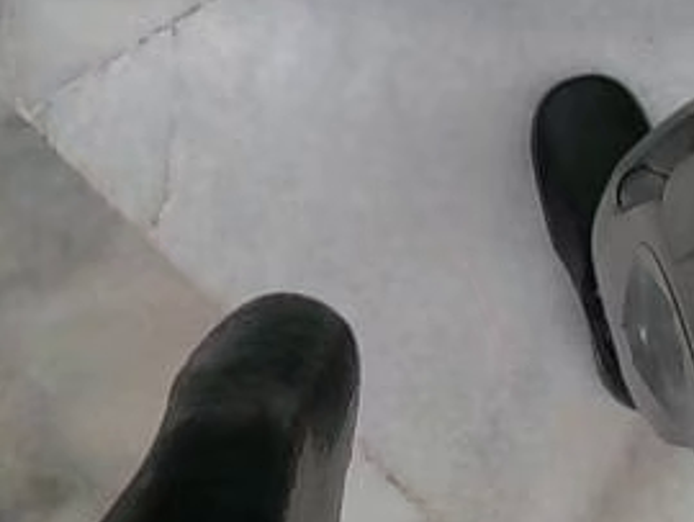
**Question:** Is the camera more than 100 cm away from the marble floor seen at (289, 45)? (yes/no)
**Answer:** no

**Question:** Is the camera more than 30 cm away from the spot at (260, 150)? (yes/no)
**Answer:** yes

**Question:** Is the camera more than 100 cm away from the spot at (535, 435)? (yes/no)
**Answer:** no

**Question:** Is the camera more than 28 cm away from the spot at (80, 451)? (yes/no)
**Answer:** yes

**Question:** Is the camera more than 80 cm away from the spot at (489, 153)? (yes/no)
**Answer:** no

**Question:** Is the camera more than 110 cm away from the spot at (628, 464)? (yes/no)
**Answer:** no

